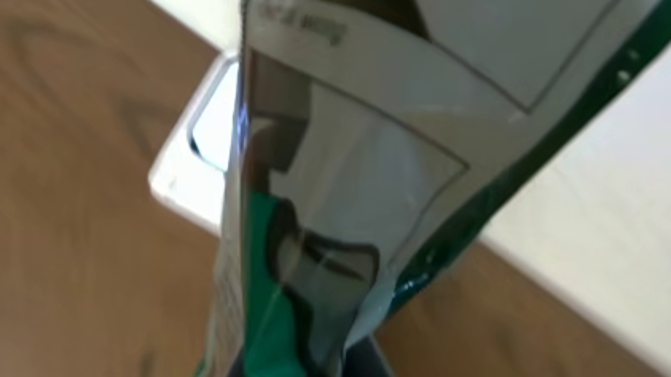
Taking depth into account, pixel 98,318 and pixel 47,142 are 14.3 cm apart.
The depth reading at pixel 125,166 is 41.2 cm.
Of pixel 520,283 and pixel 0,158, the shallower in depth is pixel 0,158.
